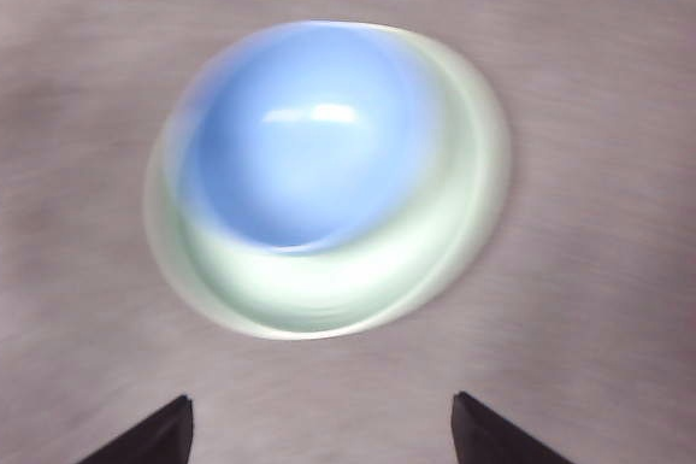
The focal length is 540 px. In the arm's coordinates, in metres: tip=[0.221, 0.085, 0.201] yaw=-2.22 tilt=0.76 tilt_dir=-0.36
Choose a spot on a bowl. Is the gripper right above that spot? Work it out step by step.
Bowl: pixel (305, 131)
Going straight down, the gripper lands at: (409, 453)
Offset right in the image ~ -0.053 m
Offset up in the image ~ 0.192 m
Image right, in the arm's axes = (cos(yaw), sin(yaw)) = (cos(-2.22), sin(-2.22)) = (-0.605, -0.797)
Image up, in the arm's axes = (-sin(yaw), cos(yaw)) = (0.797, -0.605)
Move = offset right * image right + offset up * image up = -0.053 * (-0.605, -0.797) + 0.192 * (0.797, -0.605) = (0.185, -0.074) m
Goal = tip + move = (0.221, 0.085) + (0.185, -0.074) = (0.406, 0.011) m
Distance to move = sqrt(0.185**2 + (-0.074)**2) = 0.199 m
Lined up (within 0.02 m)? 0.199 >= 0.02, so no
